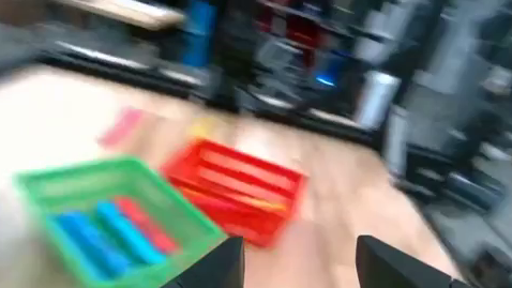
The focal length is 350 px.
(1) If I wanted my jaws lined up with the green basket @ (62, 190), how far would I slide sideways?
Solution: 20.6 cm to the left.
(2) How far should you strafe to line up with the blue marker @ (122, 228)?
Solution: 15.1 cm to the left.
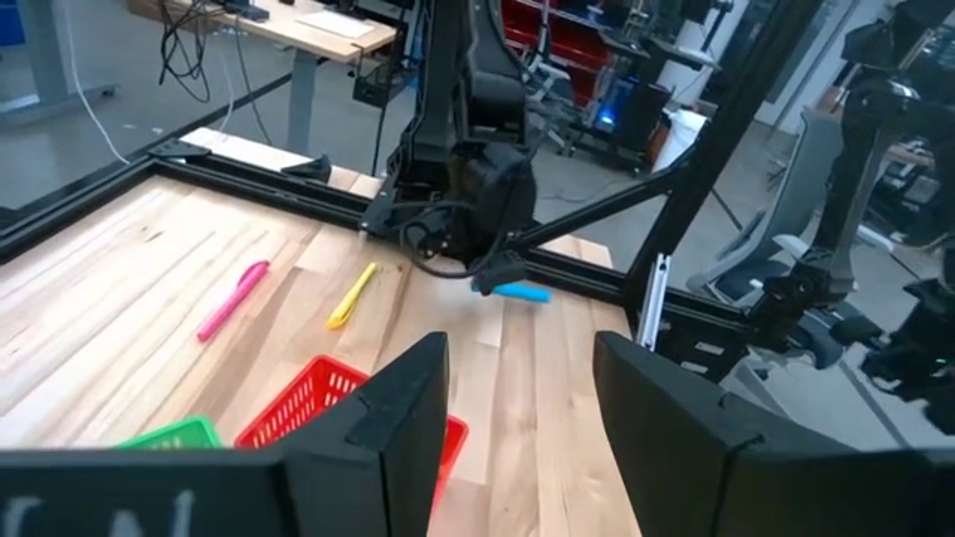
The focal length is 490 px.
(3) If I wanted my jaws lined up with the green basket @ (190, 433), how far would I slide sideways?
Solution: 22.5 cm to the left.
